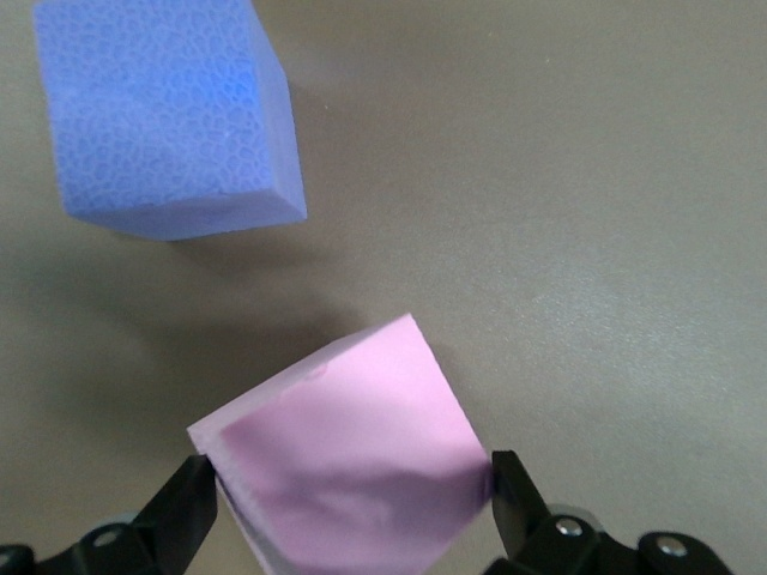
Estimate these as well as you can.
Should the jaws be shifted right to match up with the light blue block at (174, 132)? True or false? False.
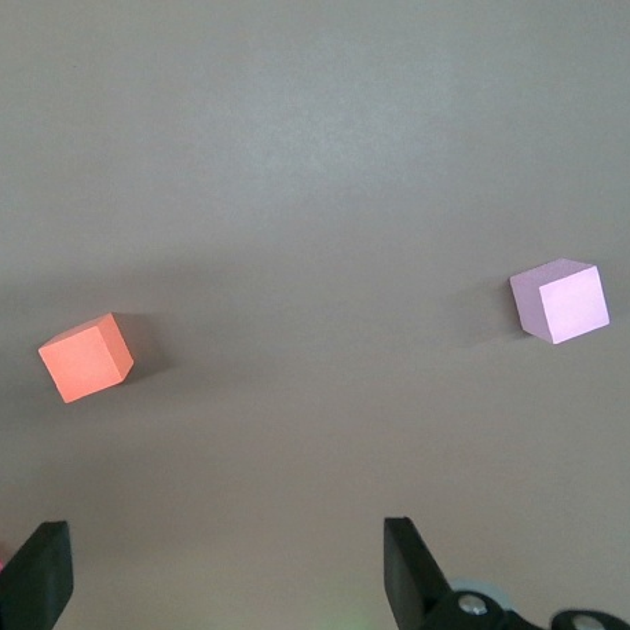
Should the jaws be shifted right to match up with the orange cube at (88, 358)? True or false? False.
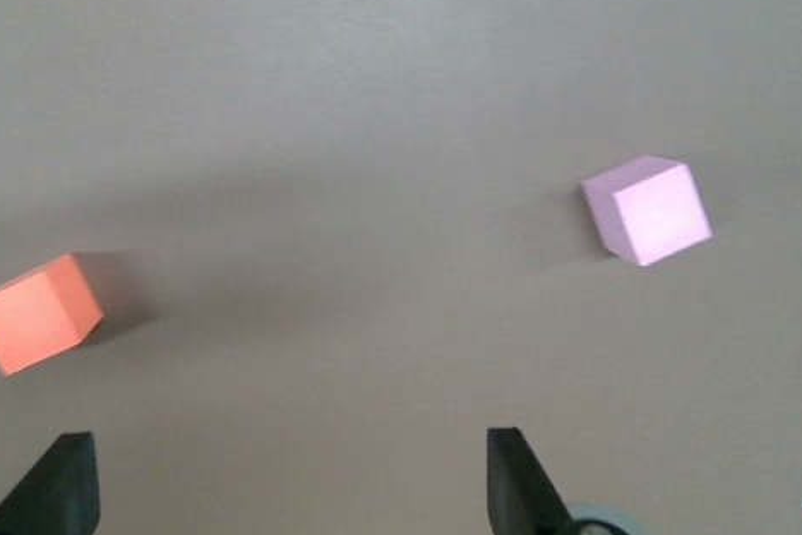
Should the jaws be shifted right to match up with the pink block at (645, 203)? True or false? True.
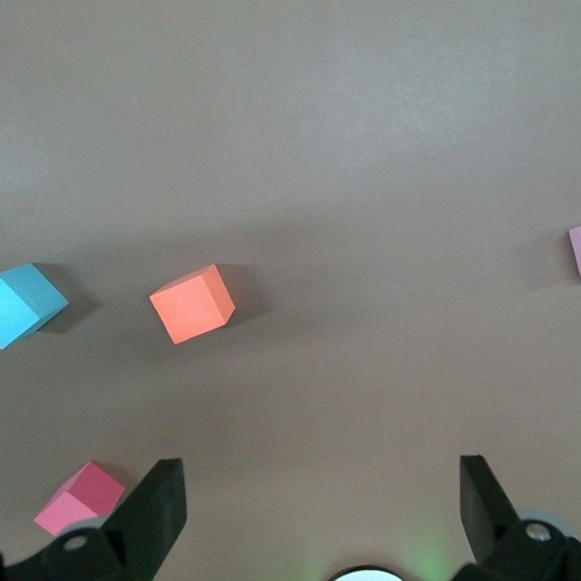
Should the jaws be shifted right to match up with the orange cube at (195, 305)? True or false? False.
